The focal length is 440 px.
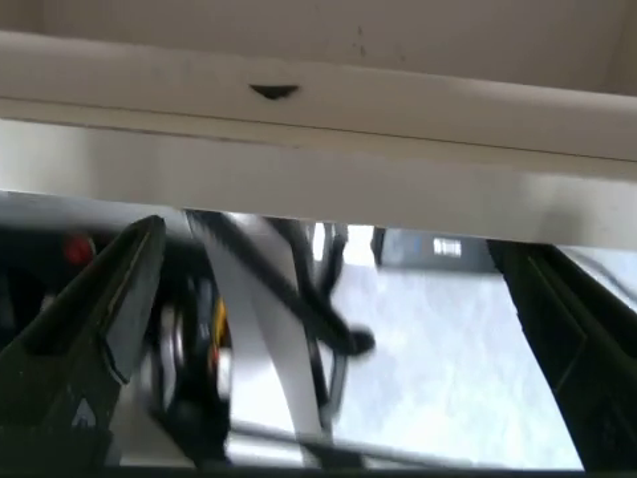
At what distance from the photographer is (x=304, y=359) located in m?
0.519

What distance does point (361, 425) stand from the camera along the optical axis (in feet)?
2.950

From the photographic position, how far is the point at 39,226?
0.413 metres

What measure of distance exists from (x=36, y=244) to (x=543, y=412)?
3.090 feet

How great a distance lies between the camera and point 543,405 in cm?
88.1

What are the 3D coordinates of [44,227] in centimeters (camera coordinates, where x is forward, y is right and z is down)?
(41.4, -27.3, -1.1)

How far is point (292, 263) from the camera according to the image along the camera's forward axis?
47.1 cm

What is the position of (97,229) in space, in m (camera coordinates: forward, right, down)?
(0.416, -0.220, -0.010)

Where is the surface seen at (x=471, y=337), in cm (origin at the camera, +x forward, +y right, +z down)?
(80.7, 28.1, 18.2)

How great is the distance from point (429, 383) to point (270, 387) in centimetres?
43.7

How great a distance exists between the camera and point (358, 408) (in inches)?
34.50

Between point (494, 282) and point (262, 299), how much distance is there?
0.468 metres

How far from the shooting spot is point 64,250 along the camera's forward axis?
0.424 metres

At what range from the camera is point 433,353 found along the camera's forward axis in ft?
2.691

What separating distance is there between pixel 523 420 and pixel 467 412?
120 millimetres

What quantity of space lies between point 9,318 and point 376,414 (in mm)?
684

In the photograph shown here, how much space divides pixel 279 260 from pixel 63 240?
220 mm

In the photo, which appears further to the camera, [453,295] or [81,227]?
[453,295]

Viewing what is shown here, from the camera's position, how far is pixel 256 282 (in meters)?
0.460
